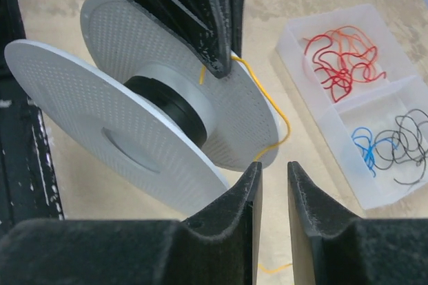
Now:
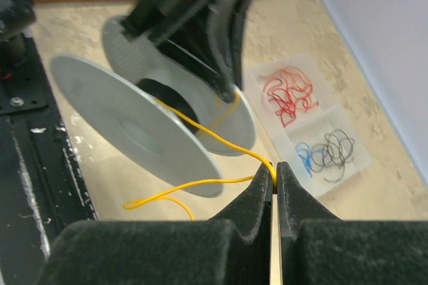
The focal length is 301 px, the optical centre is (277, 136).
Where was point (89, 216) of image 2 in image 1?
[51, 217]
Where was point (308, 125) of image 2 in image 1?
[370, 103]
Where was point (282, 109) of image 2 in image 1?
[333, 81]
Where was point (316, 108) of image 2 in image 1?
[382, 80]
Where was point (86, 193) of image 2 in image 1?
[54, 188]
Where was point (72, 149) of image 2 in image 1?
[43, 128]
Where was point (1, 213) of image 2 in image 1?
out of view
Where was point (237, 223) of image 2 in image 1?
on the gripper
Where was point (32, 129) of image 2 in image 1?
out of view
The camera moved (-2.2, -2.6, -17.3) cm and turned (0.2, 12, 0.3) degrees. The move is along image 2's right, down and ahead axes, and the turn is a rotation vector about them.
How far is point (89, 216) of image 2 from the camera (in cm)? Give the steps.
Match in image 1: (51, 217)
Lens distortion: small
Corrected for the turn = (51, 217) rotated by (-0.2, -12, -0.3) degrees = (-68, 237)
Shift in x = -68 - 89 = -157 px
Pixels from centre = -68 - 277 = -345 px
Depth = (focal length * move right - pixels from centre * move ahead) / shift = (301 * (-2.2) - (-345) * (-17.3)) / (-157) = (-662.2 - 5968.5) / (-157) = -6630.7 / (-157) = 42.2 cm
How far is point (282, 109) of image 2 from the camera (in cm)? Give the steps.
Match in image 1: (333, 81)
Lens distortion: small
Corrected for the turn = (333, 81) rotated by (-0.2, -12, -0.3) degrees = (269, 83)
Shift in y = 83 - 109 = -26 px
Pixels from centre = 83 - 136 = -53 px
Depth = (focal length * move down - pixels from centre * move ahead) / shift = (301 * (-2.6) - (-53) * (-17.3)) / (-26) = (-782.6 - 916.9) / (-26) = -1699.5 / (-26) = 65.4 cm
